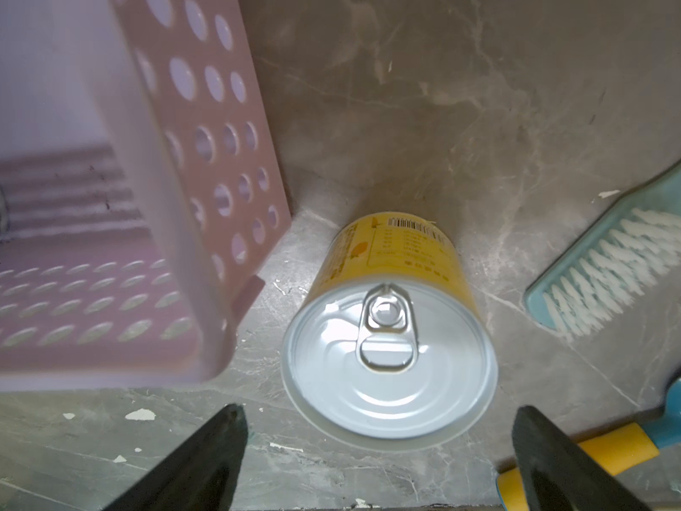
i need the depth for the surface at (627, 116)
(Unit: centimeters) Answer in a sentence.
It's 10.5 centimetres away.
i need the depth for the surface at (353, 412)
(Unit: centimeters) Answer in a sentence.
It's 11.4 centimetres away.
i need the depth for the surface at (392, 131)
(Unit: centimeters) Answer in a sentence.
It's 12.5 centimetres away.
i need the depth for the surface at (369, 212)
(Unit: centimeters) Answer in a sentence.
It's 14.2 centimetres away.
